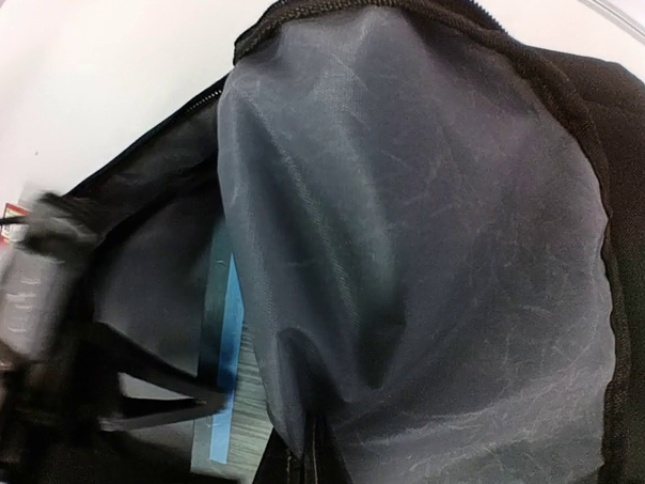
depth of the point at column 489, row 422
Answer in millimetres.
162 millimetres
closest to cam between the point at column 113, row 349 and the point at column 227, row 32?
The point at column 113, row 349
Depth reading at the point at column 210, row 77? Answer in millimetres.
265 millimetres
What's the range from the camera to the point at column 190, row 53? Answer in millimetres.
271 millimetres
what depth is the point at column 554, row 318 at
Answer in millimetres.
174 millimetres
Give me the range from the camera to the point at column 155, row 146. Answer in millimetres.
189 millimetres
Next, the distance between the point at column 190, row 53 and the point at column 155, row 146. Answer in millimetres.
134 millimetres
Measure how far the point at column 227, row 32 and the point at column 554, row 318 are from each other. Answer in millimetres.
315 millimetres
